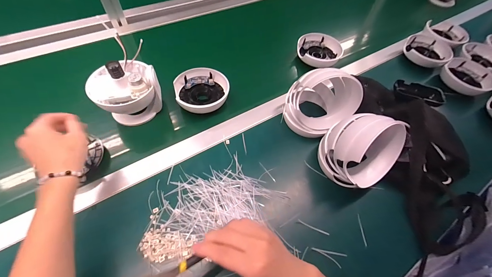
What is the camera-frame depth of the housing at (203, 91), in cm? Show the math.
Opposite edges: (174, 88), (229, 88)
Actual span across the line of sight ≈ 12.1 cm
Apparent span = 229 − 174 = 55 px
Focal length ≈ 220 px
Distance from the camera = focal length × actual span ÷ apparent span = 220 × 12.1 ÷ 55 = 48.4 cm
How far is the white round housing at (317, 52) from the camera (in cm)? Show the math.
Opposite edges: (296, 50), (343, 50)
Actual span across the line of sight ≈ 12.2 cm
Apparent span = 343 − 296 = 47 px
Distance from the camera = focal length × actual span ÷ apparent span = 220 × 12.2 ÷ 47 = 57.1 cm
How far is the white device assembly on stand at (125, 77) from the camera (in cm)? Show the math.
Opposite edges: (118, 35), (118, 123)
Actual span across the line of sight ≈ 17.1 cm
Apparent span = 123 − 35 = 88 px
Distance from the camera = focal length × actual span ÷ apparent span = 220 × 17.1 ÷ 88 = 42.8 cm
